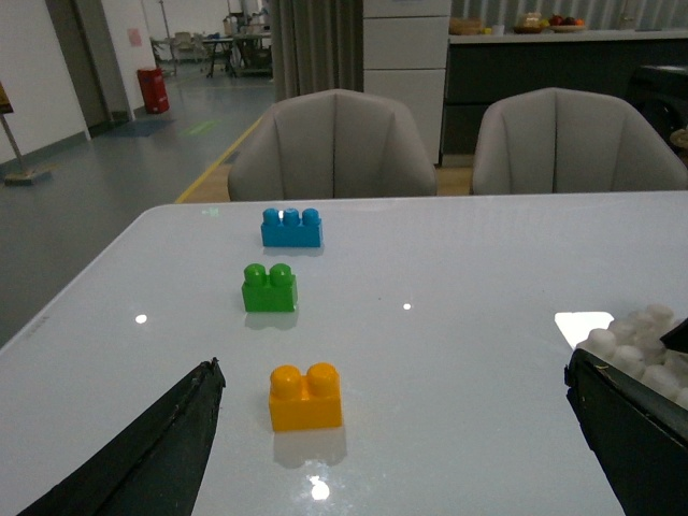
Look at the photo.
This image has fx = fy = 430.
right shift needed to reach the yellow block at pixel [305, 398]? Nope.
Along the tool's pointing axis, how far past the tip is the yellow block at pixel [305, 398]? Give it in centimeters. 18.8 centimeters.
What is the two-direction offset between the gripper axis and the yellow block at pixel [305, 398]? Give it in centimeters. 4.1 centimeters to the left, 21.8 centimeters down.
